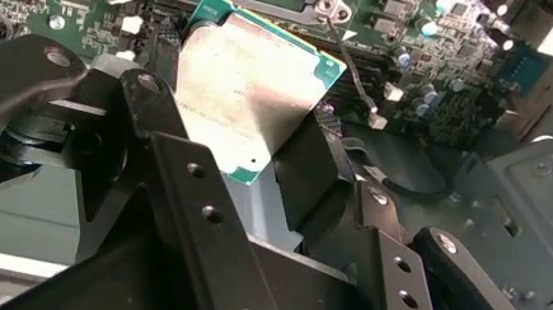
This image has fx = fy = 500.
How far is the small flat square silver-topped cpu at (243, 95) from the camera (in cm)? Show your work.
True size ≈ 4.0 cm
Edge pixels: (178, 58), (296, 125)
Size in the image = √((296 − 178)² + (125 − 58)²) = 136 px
Depth = focal length × true size ÷ size in the image = 500 × 4.0 ÷ 136 = 14.7 cm
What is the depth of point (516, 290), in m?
0.218
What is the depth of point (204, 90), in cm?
14.3
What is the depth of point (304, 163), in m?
0.137
